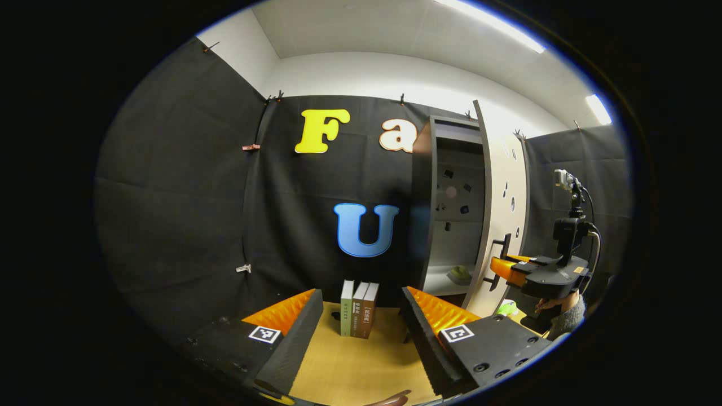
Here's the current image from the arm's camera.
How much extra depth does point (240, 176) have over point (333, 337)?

about 0.091m

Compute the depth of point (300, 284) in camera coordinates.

about 0.836m

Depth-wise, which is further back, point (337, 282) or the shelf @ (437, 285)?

point (337, 282)

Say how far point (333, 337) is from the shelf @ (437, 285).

about 0.507m

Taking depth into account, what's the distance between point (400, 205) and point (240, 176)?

about 0.785m

